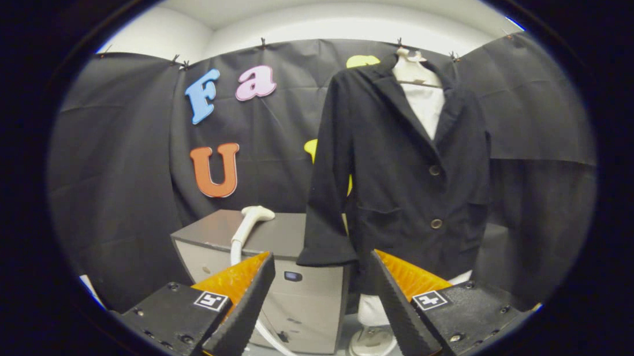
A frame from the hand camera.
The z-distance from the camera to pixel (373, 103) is 350 mm.
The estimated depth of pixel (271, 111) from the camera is 795 mm.
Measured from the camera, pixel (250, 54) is 749 mm away.
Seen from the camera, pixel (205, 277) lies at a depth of 414 mm.
